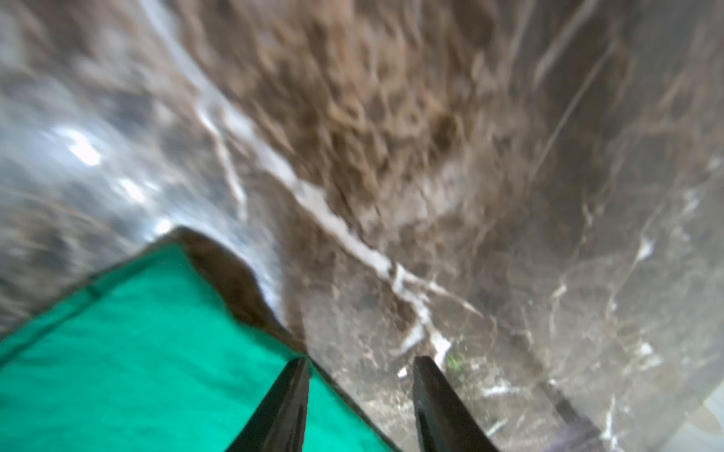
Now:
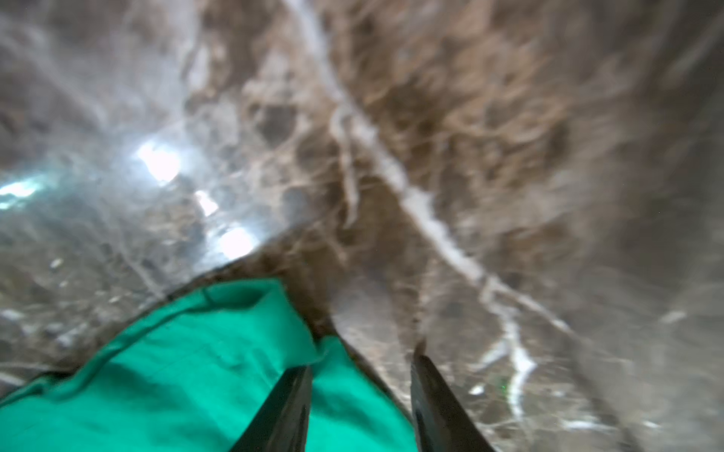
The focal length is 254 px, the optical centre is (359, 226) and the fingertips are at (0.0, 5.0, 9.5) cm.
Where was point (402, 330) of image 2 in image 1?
[320, 325]
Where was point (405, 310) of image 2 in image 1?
[319, 306]
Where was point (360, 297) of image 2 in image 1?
[268, 296]
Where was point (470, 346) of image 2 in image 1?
[389, 334]
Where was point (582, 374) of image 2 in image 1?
[494, 347]
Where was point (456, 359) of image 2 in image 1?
[377, 347]
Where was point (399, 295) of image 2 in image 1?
[310, 291]
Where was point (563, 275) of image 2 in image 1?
[464, 261]
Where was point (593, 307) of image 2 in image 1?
[494, 288]
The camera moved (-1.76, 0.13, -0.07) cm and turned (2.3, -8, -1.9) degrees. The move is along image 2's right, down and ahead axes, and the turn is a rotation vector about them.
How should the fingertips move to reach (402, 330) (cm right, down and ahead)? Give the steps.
Match in image 1: (320, 325)
Lens distortion: small
With the camera's turn undone = (320, 325) rotated by (-2.3, 8, 1.9) degrees = (352, 335)
Parallax in x = 352 - 402 = -50 px
Pixels from centre = 352 - 359 = -7 px
Depth = (focal length × move right - pixels from centre × move ahead) / parallax = (254 × (-1.76) - (-7) × (-0.07)) / (-50) = (-447.04 - 0.49) / (-50) = -447.53 / (-50) = 9.0 cm
Right of the camera ≈ 1.5 cm
Down from the camera ≈ 3.4 cm
Offset = (right, down, depth) - fingertips = (1.5, 3.4, 9.0) - (0.0, 5.0, 9.5) = (1.5, -1.6, -0.5) cm
Is that point where the fingertips would close? maybe
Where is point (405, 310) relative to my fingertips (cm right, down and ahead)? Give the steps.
Match in image 1: (319, 306)
Lens distortion: small
With the camera's turn undone = (319, 306) rotated by (-2.3, 8, 1.9) degrees = (352, 315)
Parallax in x = 352 - 405 = -53 px
Pixels from centre = 352 - 359 = -7 px
Depth = (focal length × move right - pixels from centre × move ahead) / parallax = (254 × (-1.76) - (-7) × (-0.07)) / (-53) = (-447.04 - 0.49) / (-53) = -447.53 / (-53) = 8.4 cm
Right of the camera ≈ 1.5 cm
Down from the camera ≈ 2.6 cm
Offset = (right, down, depth) - fingertips = (1.5, 2.6, 8.4) - (0.0, 5.0, 9.5) = (1.5, -2.4, -1.1) cm
Is that point where the fingertips would close? no
